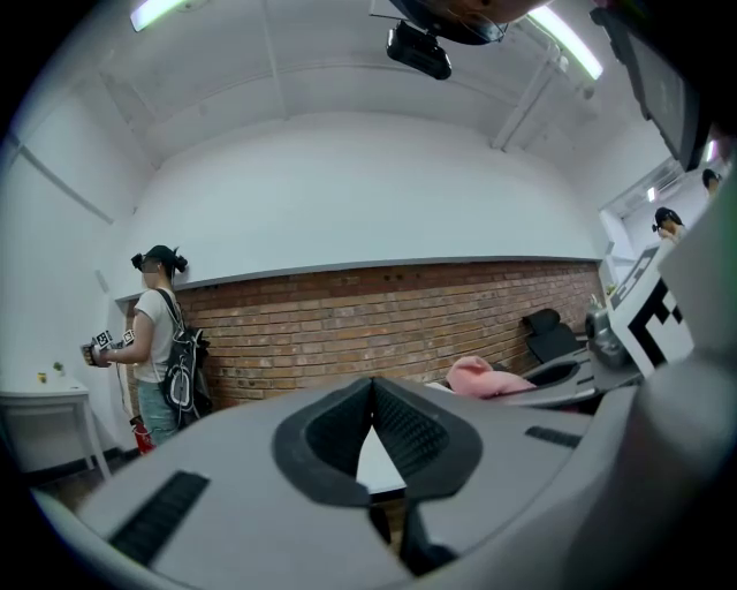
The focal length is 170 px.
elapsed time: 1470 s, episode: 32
What's the distance to the spot at 287,304 from the camera position (mm)?
=> 901 millimeters.
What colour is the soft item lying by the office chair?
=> It is pink.
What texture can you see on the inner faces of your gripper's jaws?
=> The inner faces of my jaws have a fine, bumpy grid-like texture.
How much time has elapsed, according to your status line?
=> The elapsed time is 1470 s.
Camera-wise, the spot at 443,342 or the cloth at 484,377, which is closer?
=> The cloth at 484,377.
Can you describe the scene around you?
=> I'm in a bright room with white upper walls, a brick lower wall and tube lights on the ceiling. A person wearing a dark cap and a backpack stands on the left near a white table, holding a device with square markers. On the right there is a dark office chair, and more people are partly visible in the background.
